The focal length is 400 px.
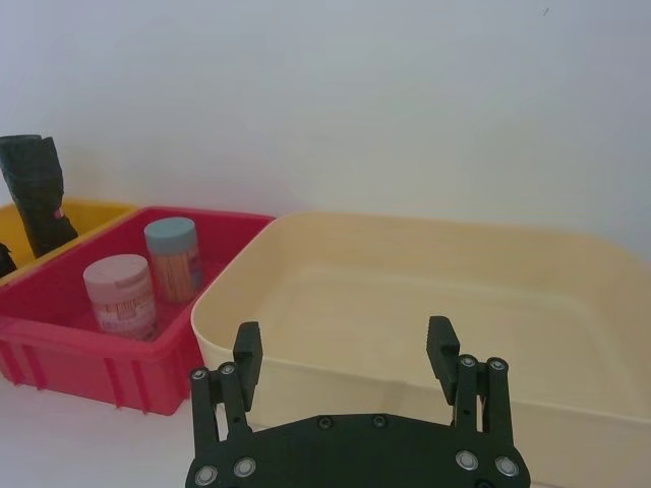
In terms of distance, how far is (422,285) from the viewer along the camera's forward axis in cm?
44.6

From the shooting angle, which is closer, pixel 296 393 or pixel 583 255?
pixel 296 393

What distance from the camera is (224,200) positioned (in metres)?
0.51

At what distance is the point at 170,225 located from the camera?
1.319ft

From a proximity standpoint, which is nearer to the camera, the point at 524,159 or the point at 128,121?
the point at 524,159

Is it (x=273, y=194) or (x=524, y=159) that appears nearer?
(x=524, y=159)

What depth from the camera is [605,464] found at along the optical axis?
210 millimetres

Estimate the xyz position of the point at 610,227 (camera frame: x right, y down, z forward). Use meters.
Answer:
(0.278, -0.017, 0.389)

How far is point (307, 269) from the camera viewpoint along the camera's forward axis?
1.539 feet

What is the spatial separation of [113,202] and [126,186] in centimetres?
4.6

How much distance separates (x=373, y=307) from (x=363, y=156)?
0.533 ft

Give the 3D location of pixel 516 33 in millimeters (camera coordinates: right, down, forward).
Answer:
(165, -185, 346)

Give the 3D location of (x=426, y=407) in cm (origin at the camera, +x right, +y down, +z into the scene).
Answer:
(5.0, 8.2, 19.9)

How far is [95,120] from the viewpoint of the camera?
1.690ft

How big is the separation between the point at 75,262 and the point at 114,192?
0.20m

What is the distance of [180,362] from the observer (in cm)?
27.7

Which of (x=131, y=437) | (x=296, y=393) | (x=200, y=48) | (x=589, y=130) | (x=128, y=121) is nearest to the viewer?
(x=296, y=393)

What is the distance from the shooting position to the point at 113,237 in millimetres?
423

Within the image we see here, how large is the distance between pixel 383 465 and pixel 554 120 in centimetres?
37.2

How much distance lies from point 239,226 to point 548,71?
1.133 ft

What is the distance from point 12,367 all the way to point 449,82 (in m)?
0.44

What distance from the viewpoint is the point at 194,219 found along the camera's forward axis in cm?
47.5

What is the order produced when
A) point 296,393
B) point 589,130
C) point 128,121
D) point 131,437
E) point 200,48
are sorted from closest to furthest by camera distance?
point 296,393
point 131,437
point 589,130
point 200,48
point 128,121
